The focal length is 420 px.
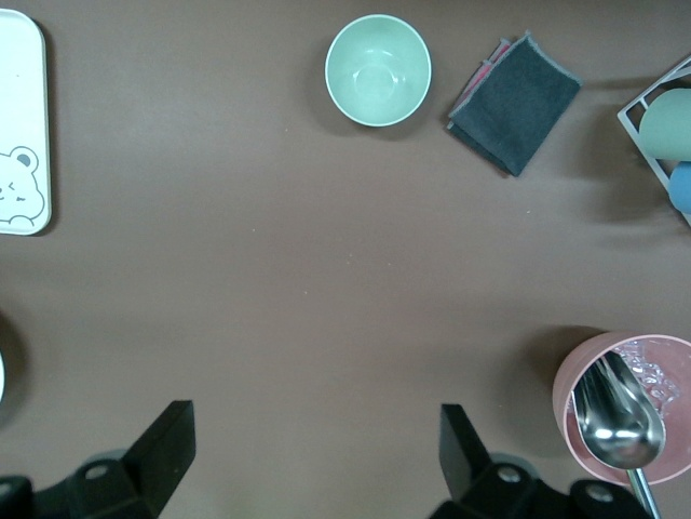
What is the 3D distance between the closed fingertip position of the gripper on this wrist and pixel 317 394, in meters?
0.442

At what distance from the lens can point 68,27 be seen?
1.652ft

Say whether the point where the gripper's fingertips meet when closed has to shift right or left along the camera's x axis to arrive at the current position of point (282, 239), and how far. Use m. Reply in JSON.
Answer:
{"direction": "left", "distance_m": 0.076}

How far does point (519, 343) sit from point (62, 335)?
24.82 inches

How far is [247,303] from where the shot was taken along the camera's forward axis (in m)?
0.563

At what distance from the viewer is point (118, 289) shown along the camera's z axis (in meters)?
0.557

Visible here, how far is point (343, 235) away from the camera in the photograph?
0.550 meters

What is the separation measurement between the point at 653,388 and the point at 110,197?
2.504 ft

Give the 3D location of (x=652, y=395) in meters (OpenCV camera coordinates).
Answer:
(0.411, 0.180, 0.558)

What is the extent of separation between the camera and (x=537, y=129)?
519 mm

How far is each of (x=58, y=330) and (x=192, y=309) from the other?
0.188m

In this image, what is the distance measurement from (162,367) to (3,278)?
0.238m

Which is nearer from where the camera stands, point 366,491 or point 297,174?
point 297,174

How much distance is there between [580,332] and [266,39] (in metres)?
0.567

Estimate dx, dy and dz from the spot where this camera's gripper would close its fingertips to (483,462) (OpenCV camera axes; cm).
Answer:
(4.8, -0.5, -5.0)

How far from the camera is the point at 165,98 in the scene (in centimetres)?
51.8

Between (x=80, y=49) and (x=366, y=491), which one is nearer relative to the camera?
(x=80, y=49)

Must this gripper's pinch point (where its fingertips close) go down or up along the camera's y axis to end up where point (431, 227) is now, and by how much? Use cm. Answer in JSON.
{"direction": "up", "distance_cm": 10.4}

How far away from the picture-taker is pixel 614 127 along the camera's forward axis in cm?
53.2

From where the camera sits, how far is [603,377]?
1.731ft

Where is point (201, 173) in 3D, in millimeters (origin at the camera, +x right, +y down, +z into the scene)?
(-188, -112, 534)

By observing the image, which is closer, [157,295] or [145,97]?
[145,97]

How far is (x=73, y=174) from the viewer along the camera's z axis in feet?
1.745

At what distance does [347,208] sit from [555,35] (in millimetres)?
335

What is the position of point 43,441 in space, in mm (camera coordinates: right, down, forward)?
(-436, 258, 592)
